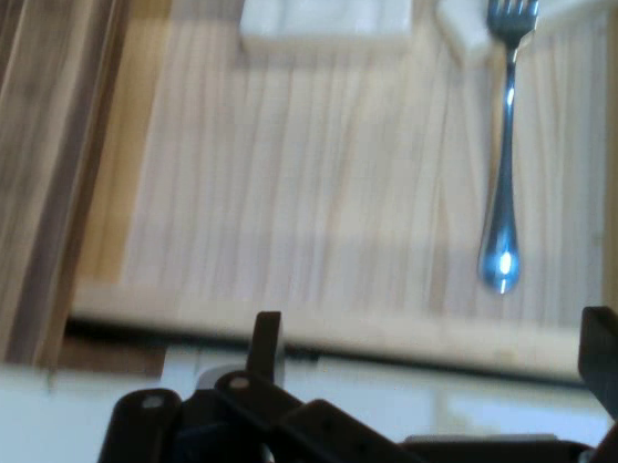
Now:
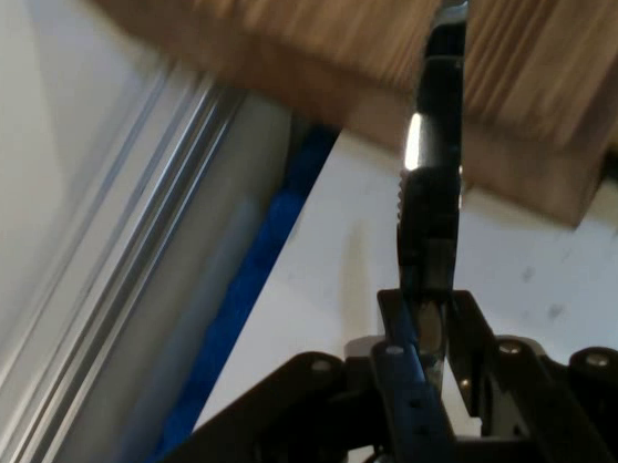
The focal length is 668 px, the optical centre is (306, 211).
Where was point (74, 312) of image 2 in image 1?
out of view
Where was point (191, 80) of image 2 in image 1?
out of view
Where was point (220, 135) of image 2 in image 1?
out of view
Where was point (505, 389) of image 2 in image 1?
on the gripper
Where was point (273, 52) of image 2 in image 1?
out of view
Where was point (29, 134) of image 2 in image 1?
out of view
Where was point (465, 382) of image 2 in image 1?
on the gripper
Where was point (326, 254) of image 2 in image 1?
out of view
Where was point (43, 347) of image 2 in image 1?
out of view
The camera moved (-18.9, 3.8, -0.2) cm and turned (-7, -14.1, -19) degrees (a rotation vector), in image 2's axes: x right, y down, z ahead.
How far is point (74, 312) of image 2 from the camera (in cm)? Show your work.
Same point in image 1: out of view, so can't triangulate
Depth by eye ≈ 57.1 cm
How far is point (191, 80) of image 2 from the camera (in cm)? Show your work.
Same point in image 1: out of view, so can't triangulate
Depth by eye ≈ 58.5 cm
